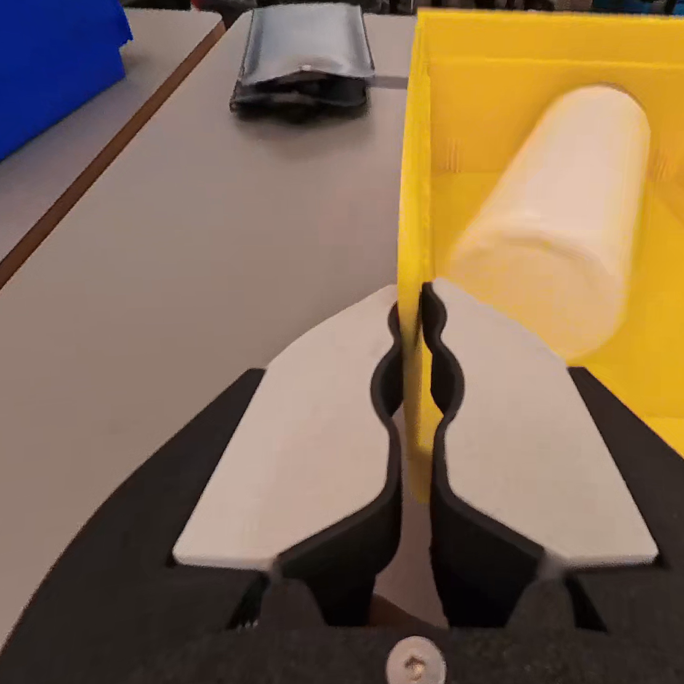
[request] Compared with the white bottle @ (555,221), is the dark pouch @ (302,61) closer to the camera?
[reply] Nope.
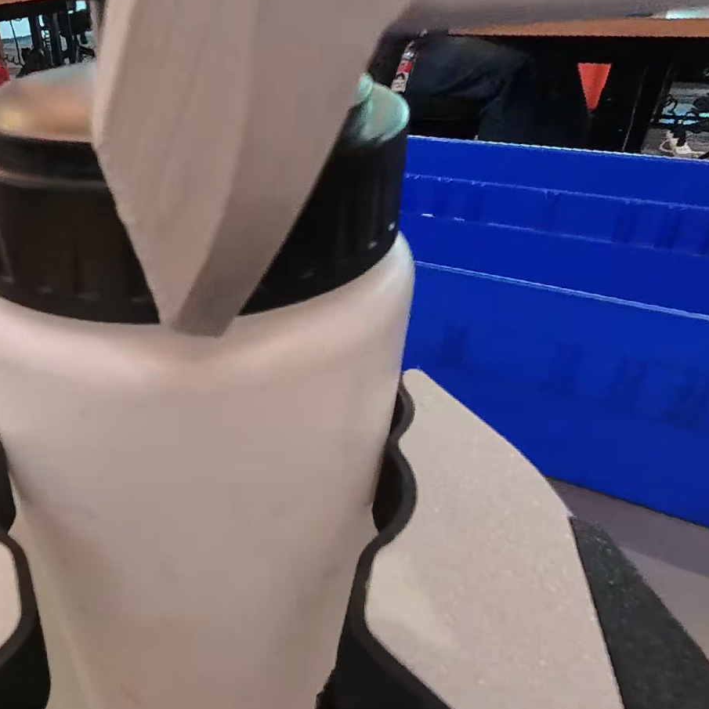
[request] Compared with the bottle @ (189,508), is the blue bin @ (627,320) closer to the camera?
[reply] Nope.
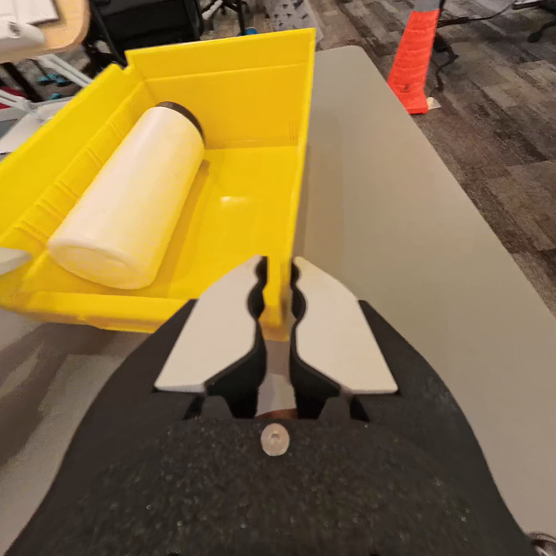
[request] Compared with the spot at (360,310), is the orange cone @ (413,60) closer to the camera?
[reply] Nope.
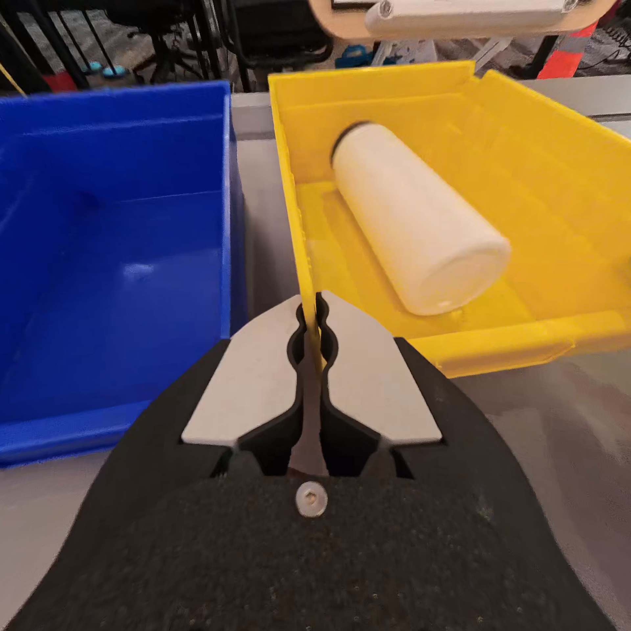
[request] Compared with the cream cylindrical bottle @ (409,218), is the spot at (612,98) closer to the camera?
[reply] Nope.
